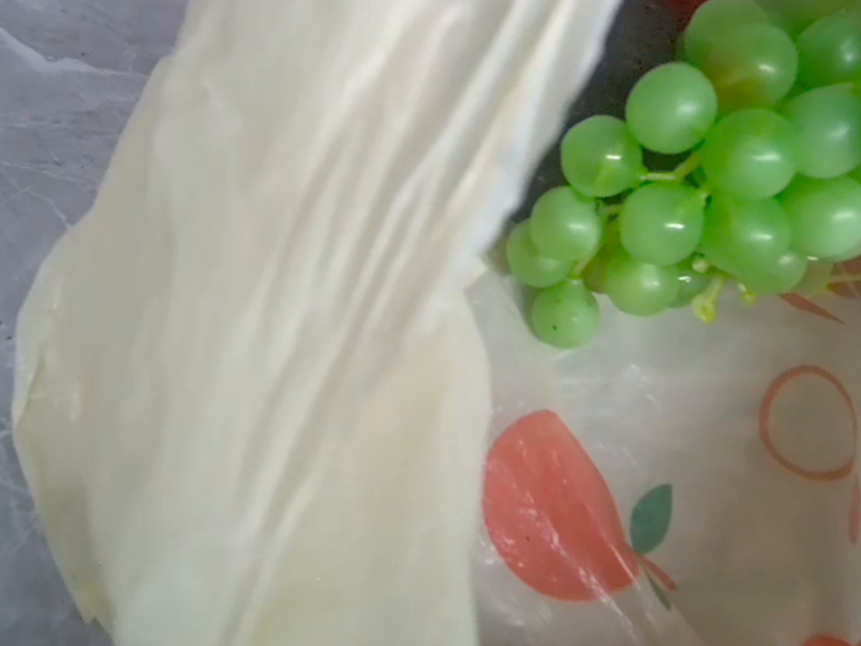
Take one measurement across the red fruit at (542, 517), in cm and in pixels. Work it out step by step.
Physical size ≈ 3.5 cm
Edges: (493, 542), (607, 485)
Size in pixels = √((607 − 493)² + (542 − 485)²) = 127 px
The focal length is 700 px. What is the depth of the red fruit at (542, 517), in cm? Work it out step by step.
Depth = focal length × physical size / size in pixels = 700 × 3.5 / 127 = 19.3 cm
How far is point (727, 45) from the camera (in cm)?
15.7
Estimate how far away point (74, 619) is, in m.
0.158
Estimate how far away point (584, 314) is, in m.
0.193
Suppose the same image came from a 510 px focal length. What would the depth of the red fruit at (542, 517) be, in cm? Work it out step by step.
Depth = focal length × physical size / size in pixels = 510 × 3.5 / 127 = 14.1 cm
